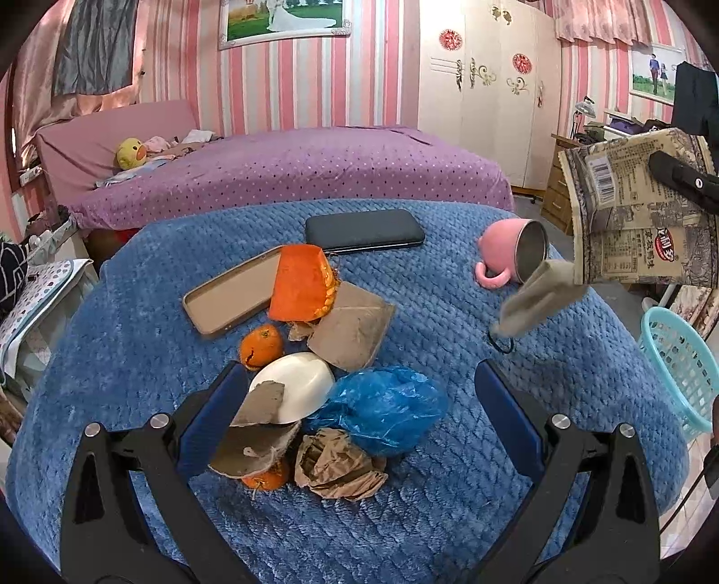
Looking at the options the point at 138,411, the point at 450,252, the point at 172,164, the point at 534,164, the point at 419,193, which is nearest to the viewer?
the point at 138,411

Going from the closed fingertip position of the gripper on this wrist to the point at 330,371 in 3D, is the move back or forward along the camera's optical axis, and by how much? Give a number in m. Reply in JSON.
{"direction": "forward", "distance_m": 0.047}

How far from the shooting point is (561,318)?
0.24 m

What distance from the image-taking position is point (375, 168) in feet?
3.00

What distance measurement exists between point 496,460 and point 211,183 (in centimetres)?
108.3

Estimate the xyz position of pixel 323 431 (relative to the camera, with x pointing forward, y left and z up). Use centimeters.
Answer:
(13.8, 2.0, -8.0)

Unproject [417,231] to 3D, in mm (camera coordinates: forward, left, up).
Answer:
(361, -78, 73)

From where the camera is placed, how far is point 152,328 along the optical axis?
0.731 ft

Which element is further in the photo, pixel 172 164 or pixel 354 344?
pixel 172 164

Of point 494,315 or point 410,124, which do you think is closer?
point 494,315

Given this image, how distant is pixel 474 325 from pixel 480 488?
0.15 metres

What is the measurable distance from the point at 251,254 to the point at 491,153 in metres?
2.57

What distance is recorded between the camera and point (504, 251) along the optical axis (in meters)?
0.28

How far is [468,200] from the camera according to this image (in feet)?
3.24

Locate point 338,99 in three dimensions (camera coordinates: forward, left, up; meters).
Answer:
(2.298, 0.210, 1.854)

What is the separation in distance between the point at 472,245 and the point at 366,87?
2.68 metres

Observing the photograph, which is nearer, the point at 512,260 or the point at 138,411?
the point at 138,411

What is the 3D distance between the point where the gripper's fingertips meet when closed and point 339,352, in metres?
0.05

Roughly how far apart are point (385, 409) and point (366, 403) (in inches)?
0.44

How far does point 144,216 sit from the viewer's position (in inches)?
34.32

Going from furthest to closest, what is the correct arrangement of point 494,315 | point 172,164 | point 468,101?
point 468,101, point 172,164, point 494,315

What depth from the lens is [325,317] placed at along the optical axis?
0.19 metres

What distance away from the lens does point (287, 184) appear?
90.6 cm

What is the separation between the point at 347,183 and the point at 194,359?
84.4cm

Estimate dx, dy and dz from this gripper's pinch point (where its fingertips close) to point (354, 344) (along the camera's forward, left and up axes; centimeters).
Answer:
(5.0, 0.3, -0.3)

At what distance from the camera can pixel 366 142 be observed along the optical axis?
120.7 centimetres

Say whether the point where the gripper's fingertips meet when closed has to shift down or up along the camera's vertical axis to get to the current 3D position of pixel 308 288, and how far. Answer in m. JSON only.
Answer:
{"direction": "up", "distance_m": 0.033}
